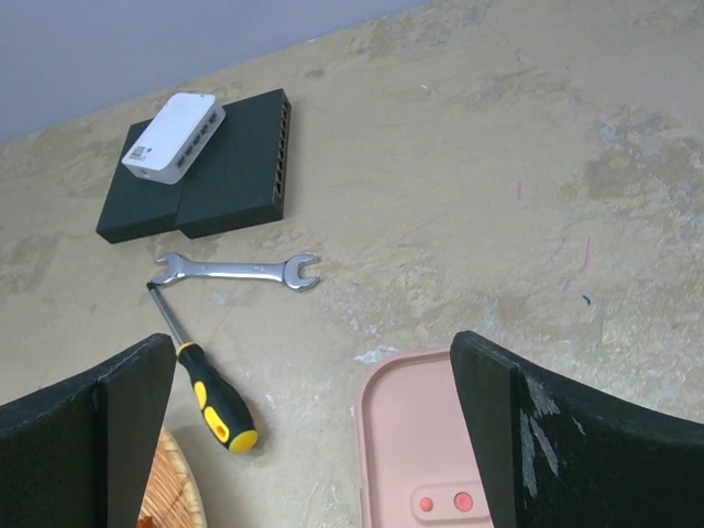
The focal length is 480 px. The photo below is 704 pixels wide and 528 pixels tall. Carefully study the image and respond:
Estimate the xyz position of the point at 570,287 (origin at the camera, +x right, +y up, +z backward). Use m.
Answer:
(0.145, -0.016, -0.328)

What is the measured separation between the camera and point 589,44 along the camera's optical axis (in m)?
0.44

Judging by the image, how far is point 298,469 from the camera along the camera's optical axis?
1.028 ft

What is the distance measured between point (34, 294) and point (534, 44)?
22.16 inches

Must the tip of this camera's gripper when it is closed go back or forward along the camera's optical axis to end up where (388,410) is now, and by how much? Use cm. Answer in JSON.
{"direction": "forward", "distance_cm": 16.4}

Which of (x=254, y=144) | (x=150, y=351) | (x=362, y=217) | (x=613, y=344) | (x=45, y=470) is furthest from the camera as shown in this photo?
(x=254, y=144)

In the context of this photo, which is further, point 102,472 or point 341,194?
point 341,194

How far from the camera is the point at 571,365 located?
0.991 feet

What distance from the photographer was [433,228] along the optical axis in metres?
0.38

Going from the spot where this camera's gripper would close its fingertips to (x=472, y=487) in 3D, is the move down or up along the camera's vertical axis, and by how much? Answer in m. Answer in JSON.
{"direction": "down", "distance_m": 0.099}

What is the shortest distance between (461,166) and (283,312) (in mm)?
192

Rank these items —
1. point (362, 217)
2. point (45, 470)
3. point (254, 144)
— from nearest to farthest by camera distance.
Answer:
point (45, 470) → point (362, 217) → point (254, 144)

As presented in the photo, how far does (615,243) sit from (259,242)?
0.916ft

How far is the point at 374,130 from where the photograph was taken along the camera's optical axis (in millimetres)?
462

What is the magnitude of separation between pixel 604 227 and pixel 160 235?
392 mm

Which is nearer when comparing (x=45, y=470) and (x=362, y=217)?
(x=45, y=470)

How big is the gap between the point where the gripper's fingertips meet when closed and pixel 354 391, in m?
0.19

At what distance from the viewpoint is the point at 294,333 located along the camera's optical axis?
1.212ft

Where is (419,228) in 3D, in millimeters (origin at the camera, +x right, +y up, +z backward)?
(54, 29, -388)

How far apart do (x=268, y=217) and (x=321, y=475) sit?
0.743ft

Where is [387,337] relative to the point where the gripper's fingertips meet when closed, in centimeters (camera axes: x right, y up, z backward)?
(3.8, -2.5, -19.9)

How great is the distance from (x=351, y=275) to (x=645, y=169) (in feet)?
0.75

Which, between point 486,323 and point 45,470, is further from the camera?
point 486,323

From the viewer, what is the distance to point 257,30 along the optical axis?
57.3 centimetres

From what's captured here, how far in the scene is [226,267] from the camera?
1.380 ft

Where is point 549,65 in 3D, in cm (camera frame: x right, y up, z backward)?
(17.7, 17.8, -44.2)

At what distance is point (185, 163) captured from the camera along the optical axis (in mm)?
470
